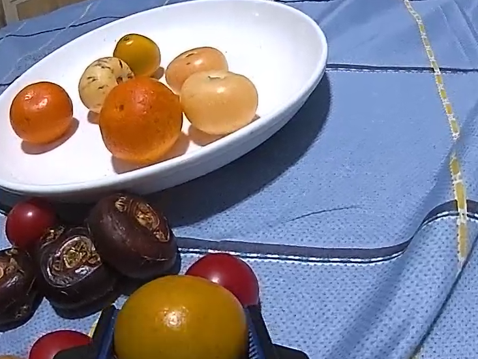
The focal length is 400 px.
**If motion from the dark purple fruit seen at (134, 239)'s position to the red tomato seen at (225, 269)'s position continued one more equal step, would it end up to the right or left of the red tomato seen at (225, 269)?
[A] left
[B] right**
B

**On which side should I place a label so it sits over the dark purple fruit seen at (134, 239), right or left?
[A] left
[B] right**
A

